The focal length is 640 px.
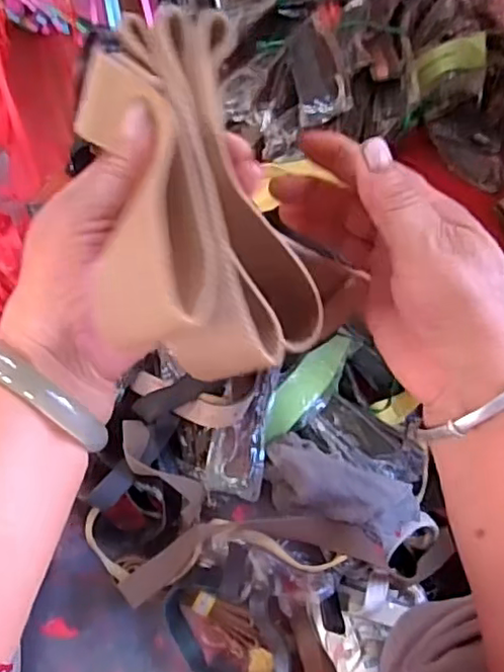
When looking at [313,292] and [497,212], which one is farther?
[497,212]

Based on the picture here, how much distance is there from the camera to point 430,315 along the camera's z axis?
28.9cm

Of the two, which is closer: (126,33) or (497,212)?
(126,33)

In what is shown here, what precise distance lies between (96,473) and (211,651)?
0.25 meters

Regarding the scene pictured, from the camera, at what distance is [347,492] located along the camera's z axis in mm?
630

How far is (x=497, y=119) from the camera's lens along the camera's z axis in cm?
101.4

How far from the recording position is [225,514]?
0.70 meters

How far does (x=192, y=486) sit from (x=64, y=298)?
1.449 feet

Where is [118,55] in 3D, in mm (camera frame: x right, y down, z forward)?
(-59, -117, 287)

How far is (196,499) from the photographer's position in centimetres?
67.5

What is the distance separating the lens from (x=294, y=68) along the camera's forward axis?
90.5 centimetres

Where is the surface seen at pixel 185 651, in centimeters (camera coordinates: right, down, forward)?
(-7.7, 36.3, 68.6)

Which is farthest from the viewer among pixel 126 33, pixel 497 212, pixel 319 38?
pixel 497 212

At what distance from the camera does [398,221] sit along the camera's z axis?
0.29 meters

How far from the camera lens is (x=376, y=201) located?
29.5 centimetres

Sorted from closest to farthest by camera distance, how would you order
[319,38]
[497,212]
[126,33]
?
[126,33], [319,38], [497,212]

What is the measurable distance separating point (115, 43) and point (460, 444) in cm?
23.2

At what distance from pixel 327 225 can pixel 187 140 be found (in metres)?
0.11

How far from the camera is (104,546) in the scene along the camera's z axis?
2.402ft

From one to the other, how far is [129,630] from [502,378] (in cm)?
60.8

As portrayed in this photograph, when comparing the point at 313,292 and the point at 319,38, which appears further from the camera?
the point at 319,38

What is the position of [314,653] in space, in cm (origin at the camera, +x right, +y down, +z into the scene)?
(7.2, 37.9, 72.6)

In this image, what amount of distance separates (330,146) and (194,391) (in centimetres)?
41.5
